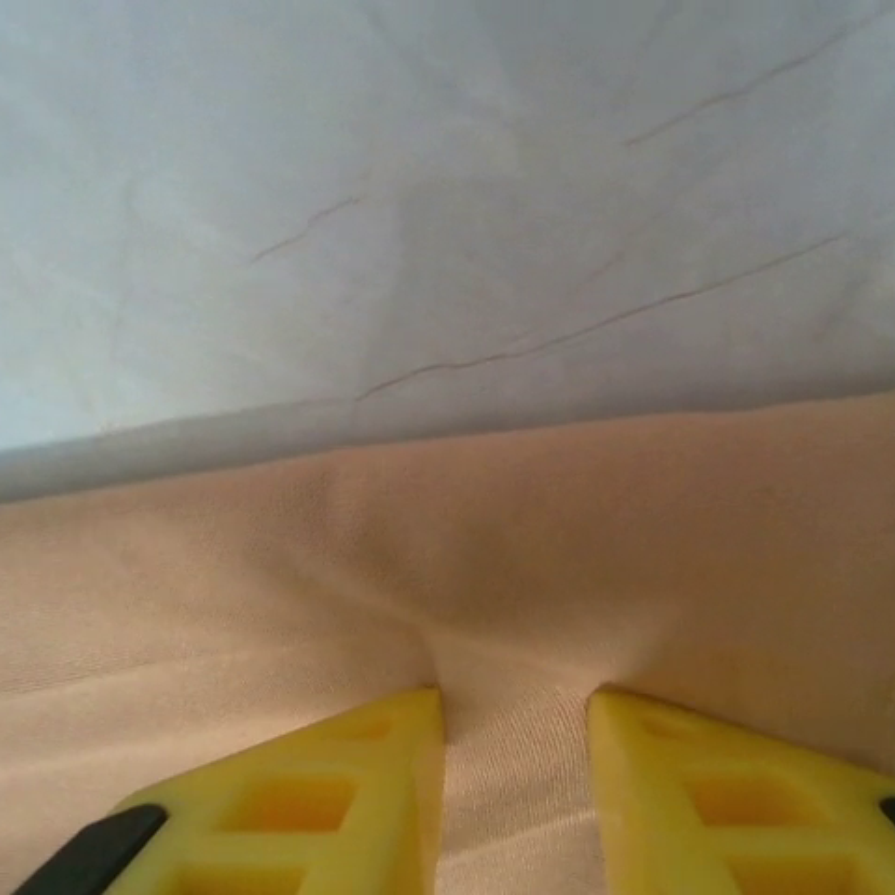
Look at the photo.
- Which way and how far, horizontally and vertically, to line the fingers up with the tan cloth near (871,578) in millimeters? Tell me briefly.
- Just 34 millimetres right and 30 millimetres up.
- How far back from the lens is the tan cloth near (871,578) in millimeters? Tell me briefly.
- Depth: 71 millimetres.
